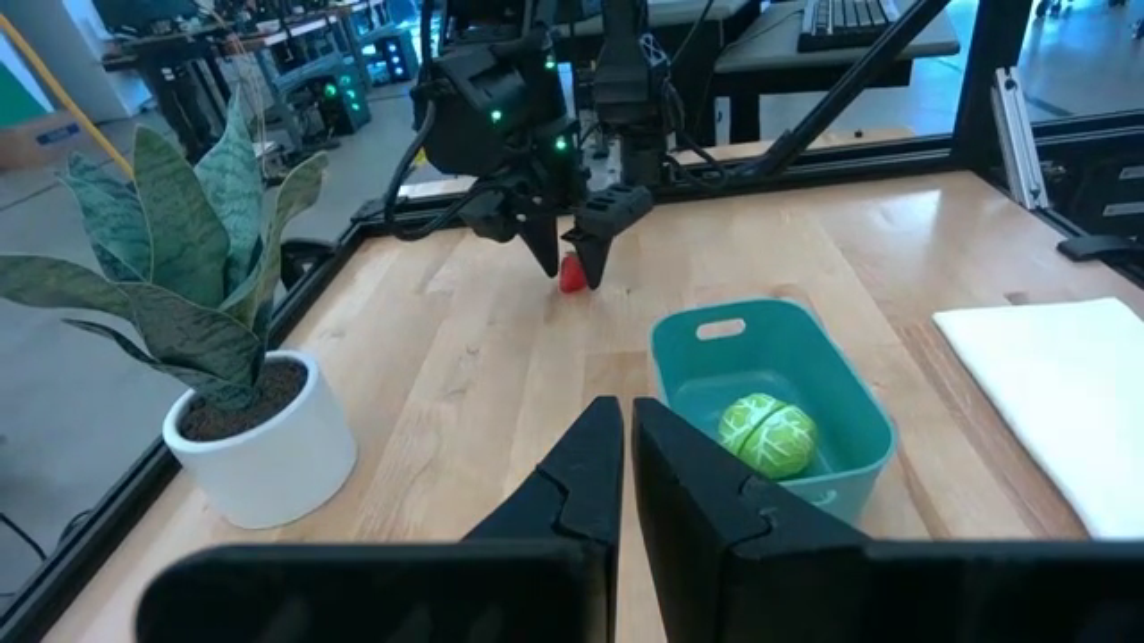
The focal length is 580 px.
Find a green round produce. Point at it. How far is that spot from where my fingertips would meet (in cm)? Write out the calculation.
Where the fingertips would meet: at (630, 429), depth ≈ 11.0 cm
Green round produce: at (769, 434), depth ≈ 31.6 cm
Forward = object depth − fingertip depth = 31.6 − 11.0 = 20.6 cm
Right of the fingertips ≈ 9.5 cm
Down from the fingertips ≈ 3.9 cm
Straight-line distance = √(forward² + right² + down²) = √(20.6² + 9.5² + 3.9²) = 23.0 cm
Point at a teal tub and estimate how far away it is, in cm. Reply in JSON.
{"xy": [773, 356], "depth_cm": 40.1}
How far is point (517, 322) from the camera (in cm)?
52.4
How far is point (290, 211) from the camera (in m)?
0.30
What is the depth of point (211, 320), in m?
0.30
